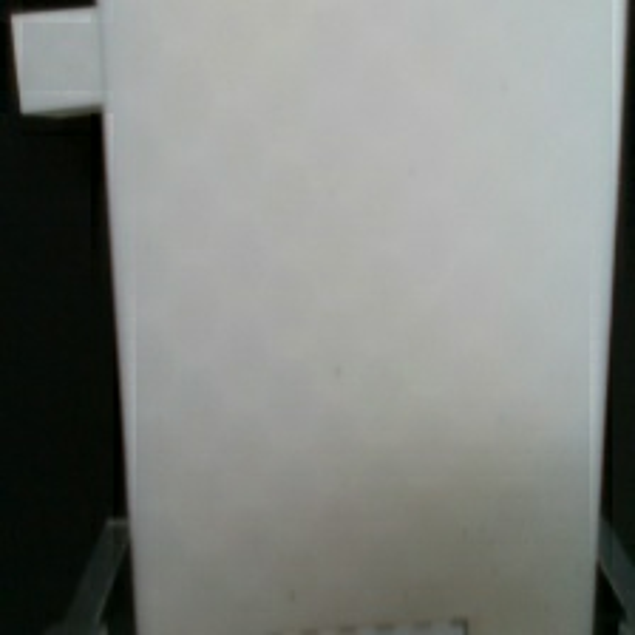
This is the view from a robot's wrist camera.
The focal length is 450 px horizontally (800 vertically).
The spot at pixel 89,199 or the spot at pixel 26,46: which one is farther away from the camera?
the spot at pixel 89,199
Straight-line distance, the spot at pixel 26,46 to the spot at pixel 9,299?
74 mm
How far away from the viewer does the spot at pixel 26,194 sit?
207 mm
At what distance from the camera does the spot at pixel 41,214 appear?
208 mm
